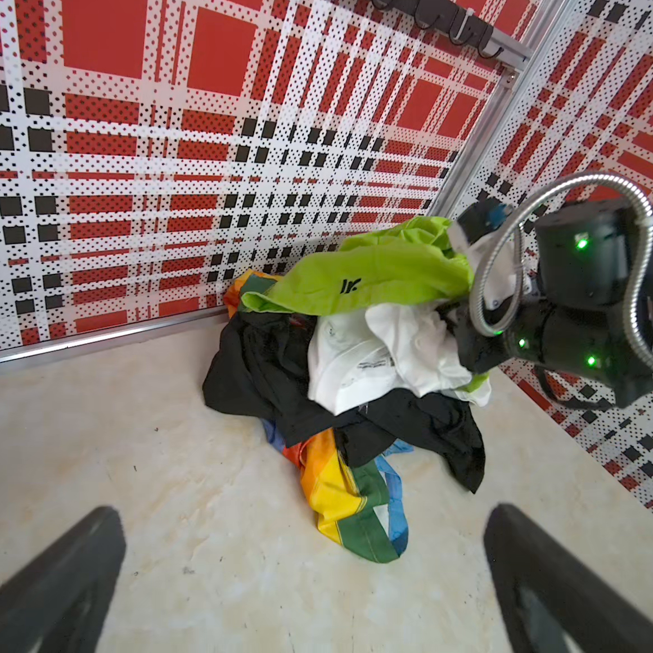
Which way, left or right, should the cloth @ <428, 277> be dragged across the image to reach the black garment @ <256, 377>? left
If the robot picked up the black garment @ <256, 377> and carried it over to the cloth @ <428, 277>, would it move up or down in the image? up
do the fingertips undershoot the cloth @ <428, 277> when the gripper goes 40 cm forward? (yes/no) no
